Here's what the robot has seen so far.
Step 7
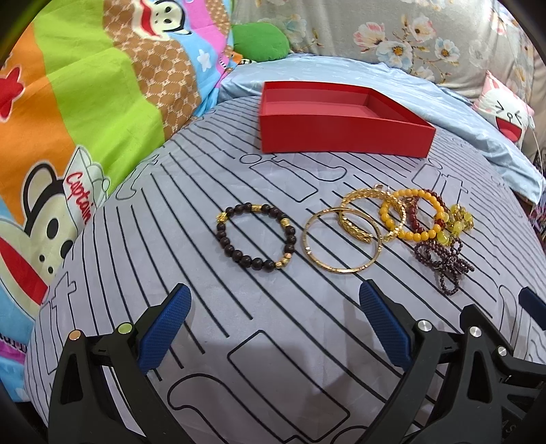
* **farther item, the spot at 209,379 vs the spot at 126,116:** spot at 126,116
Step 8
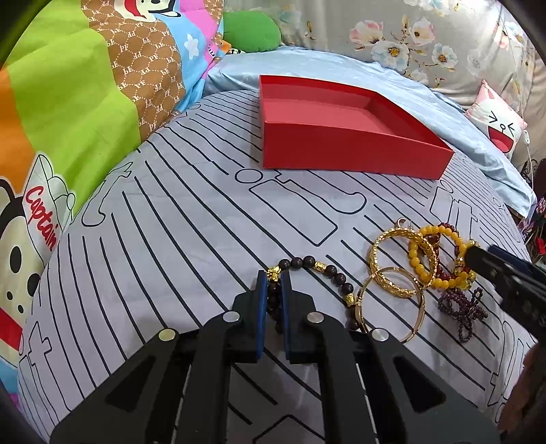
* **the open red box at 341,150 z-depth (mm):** 186
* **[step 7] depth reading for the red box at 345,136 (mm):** 224
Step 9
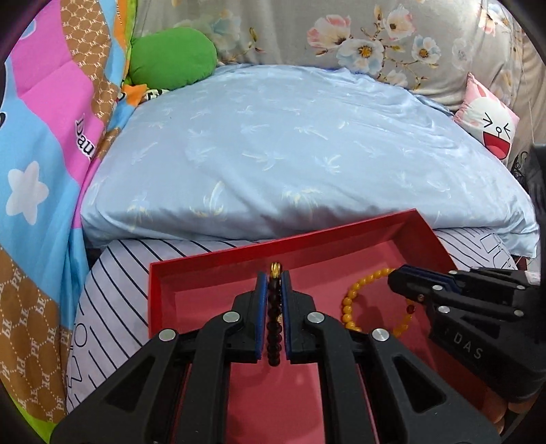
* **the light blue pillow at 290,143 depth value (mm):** 267
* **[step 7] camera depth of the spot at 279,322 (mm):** 117
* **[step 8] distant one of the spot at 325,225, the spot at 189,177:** spot at 189,177
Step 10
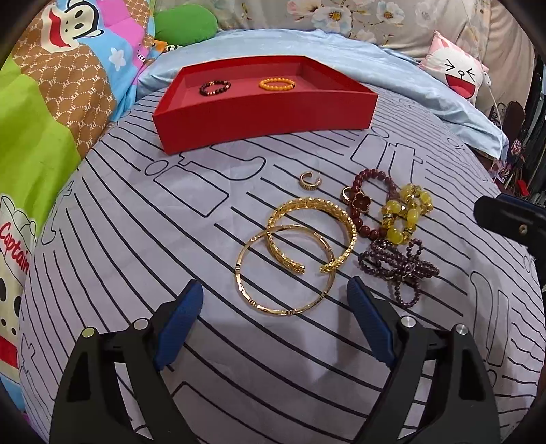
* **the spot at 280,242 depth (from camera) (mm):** 139
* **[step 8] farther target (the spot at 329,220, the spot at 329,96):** spot at 329,96
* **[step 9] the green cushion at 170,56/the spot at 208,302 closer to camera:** spot at 208,302
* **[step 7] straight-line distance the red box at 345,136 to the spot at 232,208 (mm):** 157
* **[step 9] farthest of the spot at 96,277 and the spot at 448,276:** spot at 96,277
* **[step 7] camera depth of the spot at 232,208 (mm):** 178
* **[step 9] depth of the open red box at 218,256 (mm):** 145
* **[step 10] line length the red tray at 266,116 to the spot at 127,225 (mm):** 161
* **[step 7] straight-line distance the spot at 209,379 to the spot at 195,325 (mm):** 36
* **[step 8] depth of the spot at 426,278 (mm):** 128
